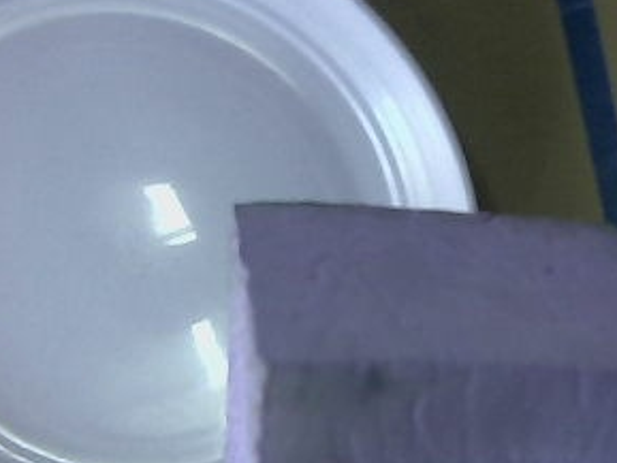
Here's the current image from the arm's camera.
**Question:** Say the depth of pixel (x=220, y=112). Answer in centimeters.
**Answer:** 27.9 cm

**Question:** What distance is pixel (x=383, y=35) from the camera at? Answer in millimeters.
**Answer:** 254 mm

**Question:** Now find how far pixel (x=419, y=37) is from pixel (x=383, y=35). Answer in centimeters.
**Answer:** 2.5 cm

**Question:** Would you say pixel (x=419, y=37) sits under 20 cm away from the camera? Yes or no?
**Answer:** No

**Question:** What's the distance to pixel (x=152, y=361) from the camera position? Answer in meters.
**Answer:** 0.297 m

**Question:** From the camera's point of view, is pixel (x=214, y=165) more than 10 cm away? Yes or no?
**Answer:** Yes

